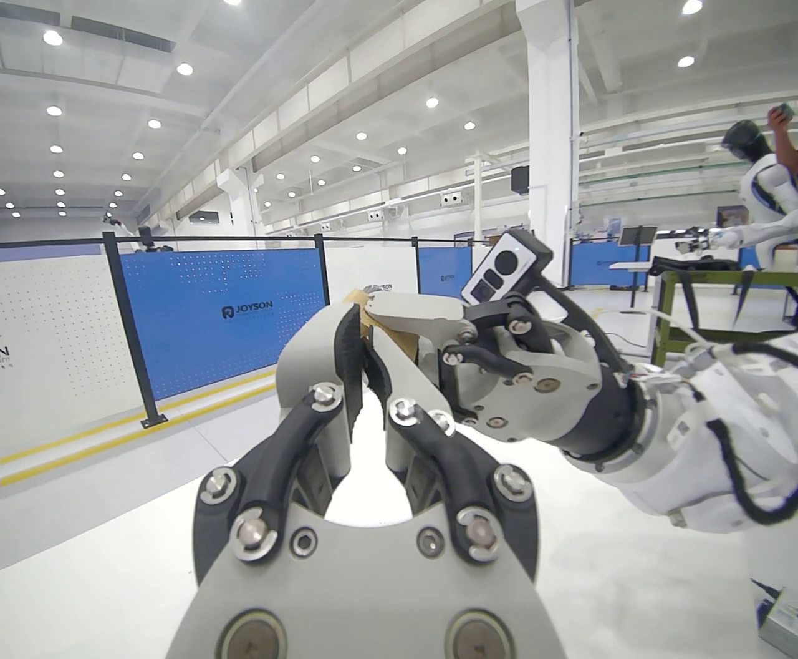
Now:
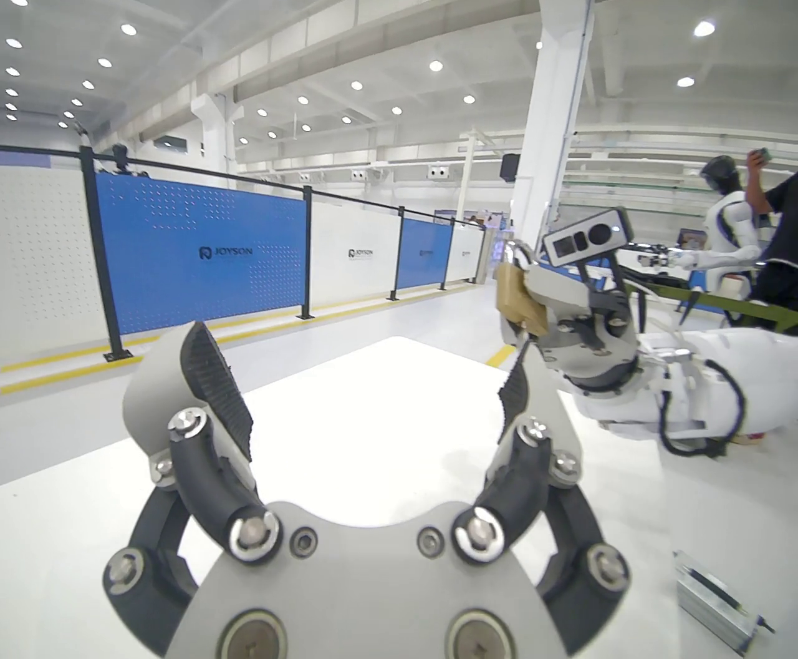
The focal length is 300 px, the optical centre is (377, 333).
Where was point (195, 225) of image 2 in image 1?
[217, 288]
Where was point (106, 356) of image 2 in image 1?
[143, 422]
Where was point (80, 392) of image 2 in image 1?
[116, 460]
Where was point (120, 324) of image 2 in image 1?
[154, 390]
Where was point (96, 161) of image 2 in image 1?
[121, 243]
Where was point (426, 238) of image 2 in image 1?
[445, 263]
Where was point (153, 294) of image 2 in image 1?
[183, 357]
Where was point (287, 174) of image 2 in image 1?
[309, 226]
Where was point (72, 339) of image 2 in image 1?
[110, 409]
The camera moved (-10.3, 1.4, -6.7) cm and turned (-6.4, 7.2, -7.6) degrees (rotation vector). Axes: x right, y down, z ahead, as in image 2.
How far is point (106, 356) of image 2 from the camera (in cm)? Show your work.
In image 1: (143, 422)
Lens distortion: too large to triangulate
Depth by eye ≈ 170.5 cm
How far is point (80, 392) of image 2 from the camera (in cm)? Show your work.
In image 1: (116, 460)
Lens distortion: too large to triangulate
Depth by eye ≈ 136.9 cm
